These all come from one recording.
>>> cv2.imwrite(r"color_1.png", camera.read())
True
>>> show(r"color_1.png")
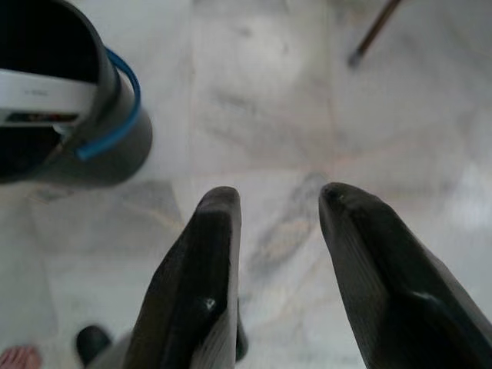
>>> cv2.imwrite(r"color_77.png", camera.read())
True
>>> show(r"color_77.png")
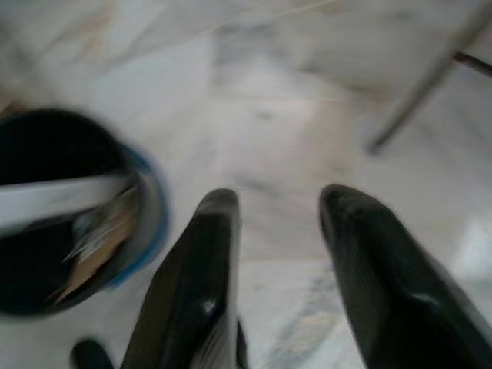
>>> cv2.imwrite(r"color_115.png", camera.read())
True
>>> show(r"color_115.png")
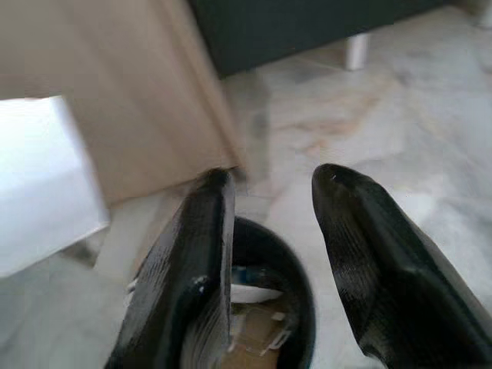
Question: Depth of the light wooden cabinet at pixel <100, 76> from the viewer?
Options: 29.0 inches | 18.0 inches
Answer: 18.0 inches

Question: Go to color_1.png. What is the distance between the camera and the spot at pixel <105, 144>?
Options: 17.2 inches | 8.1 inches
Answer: 17.2 inches

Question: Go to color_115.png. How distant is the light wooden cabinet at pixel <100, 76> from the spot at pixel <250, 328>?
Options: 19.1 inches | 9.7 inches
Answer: 19.1 inches

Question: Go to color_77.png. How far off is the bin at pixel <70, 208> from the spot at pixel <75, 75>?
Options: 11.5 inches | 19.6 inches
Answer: 19.6 inches

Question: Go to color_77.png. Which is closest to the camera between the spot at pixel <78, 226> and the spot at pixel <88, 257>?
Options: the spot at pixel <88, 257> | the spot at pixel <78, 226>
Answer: the spot at pixel <88, 257>

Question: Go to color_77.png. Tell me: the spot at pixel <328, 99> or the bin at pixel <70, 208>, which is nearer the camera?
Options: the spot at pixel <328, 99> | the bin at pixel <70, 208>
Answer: the bin at pixel <70, 208>

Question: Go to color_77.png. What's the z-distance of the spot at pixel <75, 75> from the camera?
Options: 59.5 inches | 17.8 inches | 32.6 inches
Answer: 32.6 inches

